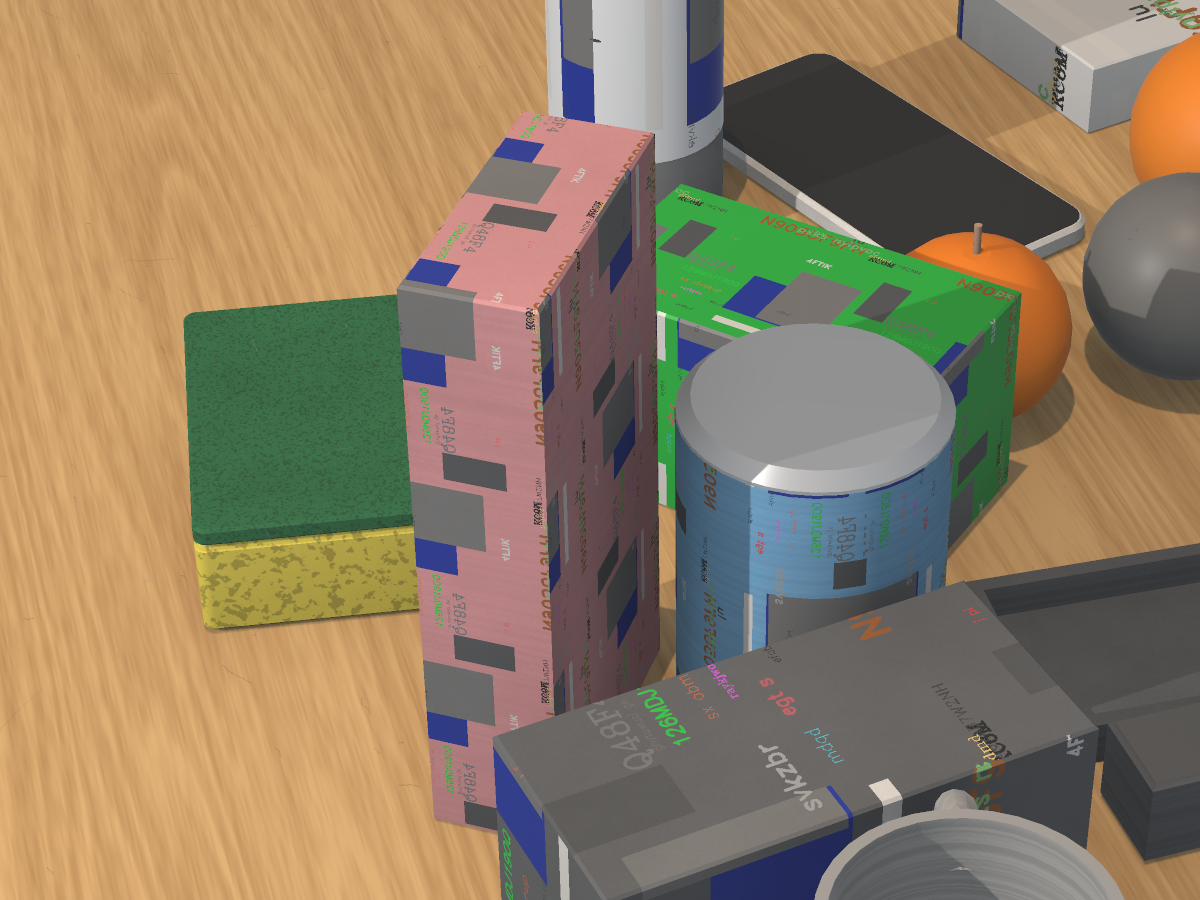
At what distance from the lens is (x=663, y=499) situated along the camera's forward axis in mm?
947

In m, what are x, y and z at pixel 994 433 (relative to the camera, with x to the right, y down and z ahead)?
(0.120, -0.005, 0.931)

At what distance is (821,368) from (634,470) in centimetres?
5.8

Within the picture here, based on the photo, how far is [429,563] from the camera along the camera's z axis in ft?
2.571

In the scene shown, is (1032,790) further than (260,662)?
No

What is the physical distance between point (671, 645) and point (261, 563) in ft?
0.399

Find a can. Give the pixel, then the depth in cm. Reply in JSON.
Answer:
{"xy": [806, 486], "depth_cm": 78.1}

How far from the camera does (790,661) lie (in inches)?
30.59

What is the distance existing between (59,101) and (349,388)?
0.276 m

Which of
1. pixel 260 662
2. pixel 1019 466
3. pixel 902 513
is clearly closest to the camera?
pixel 902 513

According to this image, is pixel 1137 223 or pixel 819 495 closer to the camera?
pixel 819 495

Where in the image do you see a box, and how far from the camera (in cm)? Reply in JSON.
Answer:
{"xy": [533, 444], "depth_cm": 74.9}

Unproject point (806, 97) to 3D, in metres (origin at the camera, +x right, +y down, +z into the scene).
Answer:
(0.076, -0.130, 1.130)

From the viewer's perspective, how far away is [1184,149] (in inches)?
40.21

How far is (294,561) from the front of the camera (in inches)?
35.13

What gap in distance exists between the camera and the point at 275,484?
35.37 inches

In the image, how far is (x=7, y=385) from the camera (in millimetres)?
1008

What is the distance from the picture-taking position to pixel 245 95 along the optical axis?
45.48 inches

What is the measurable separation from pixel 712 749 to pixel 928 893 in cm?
7.3
